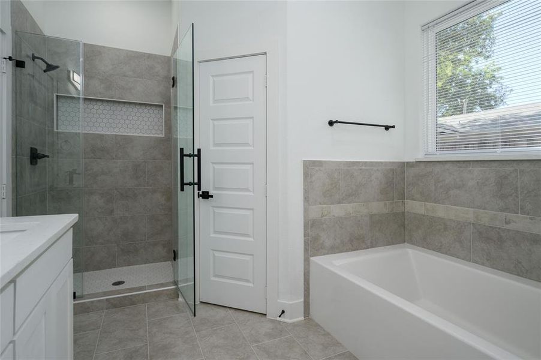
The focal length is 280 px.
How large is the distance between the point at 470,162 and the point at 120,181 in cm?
328

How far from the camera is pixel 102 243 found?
9.89 ft

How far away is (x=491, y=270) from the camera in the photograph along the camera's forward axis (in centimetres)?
192

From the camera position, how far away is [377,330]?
160 cm

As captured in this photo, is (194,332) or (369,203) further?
(369,203)

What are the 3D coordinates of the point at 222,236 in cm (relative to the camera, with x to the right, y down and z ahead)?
(-40, 47, 237)

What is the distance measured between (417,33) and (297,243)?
2.13 meters

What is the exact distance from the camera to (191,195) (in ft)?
7.06

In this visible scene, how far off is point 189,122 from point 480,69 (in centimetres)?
218

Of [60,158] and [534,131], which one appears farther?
[60,158]

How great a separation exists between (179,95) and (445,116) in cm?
225

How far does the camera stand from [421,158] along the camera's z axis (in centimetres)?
246

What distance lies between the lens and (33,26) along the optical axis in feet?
7.89

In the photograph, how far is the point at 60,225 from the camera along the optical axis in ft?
3.80

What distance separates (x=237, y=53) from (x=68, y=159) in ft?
5.19

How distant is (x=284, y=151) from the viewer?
7.14ft

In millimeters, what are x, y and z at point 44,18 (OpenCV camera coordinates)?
(-2238, -1602, 2791)

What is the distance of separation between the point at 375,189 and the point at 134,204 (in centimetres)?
254

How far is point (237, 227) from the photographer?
2.32 meters

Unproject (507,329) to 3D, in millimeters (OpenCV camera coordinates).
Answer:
(1404, 886, 1667)

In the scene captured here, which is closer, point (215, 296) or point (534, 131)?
point (534, 131)
